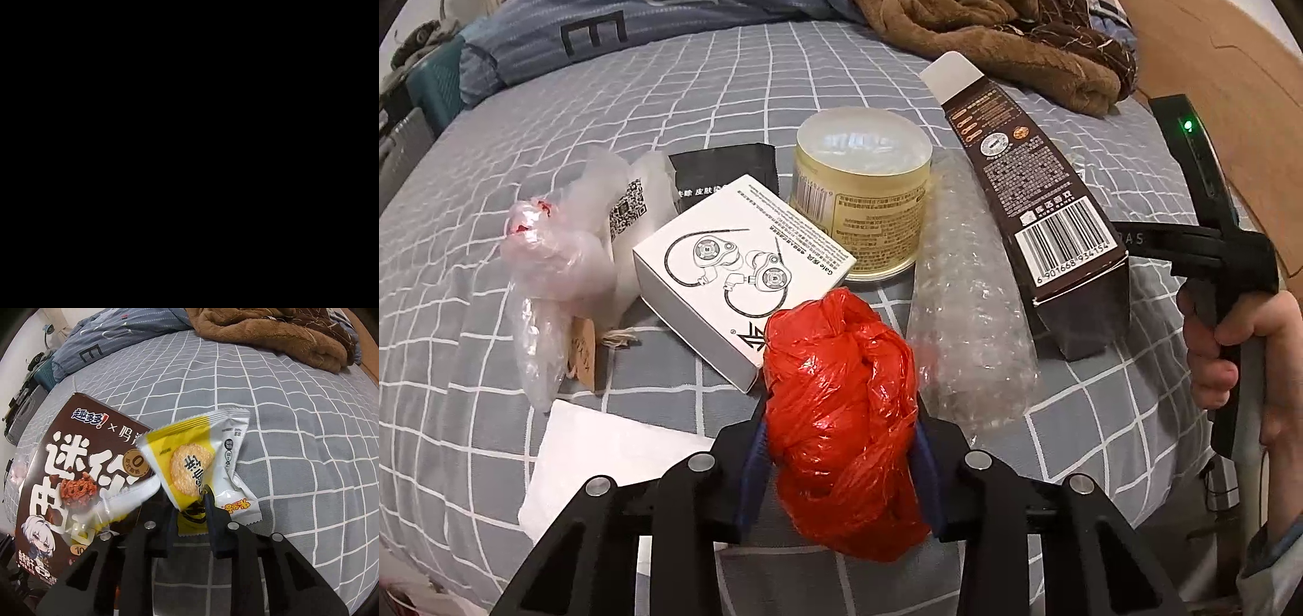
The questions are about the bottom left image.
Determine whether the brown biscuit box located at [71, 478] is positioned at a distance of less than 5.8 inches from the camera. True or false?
True

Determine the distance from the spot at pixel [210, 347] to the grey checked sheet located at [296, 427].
12.4 inches

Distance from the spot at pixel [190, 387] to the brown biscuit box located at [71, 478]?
7.3 inches

